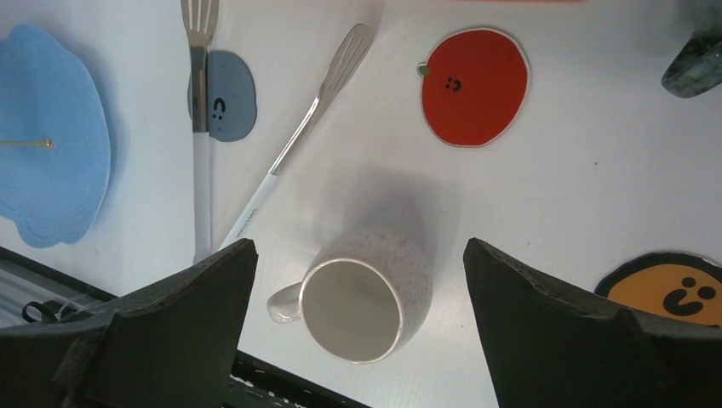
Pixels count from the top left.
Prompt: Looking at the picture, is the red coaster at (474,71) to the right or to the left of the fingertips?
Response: Right.

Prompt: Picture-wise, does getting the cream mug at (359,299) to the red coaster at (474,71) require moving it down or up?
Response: Up.

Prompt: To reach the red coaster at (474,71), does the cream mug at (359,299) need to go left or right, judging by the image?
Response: Right.

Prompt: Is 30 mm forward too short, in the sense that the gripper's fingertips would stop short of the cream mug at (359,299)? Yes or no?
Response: Yes.

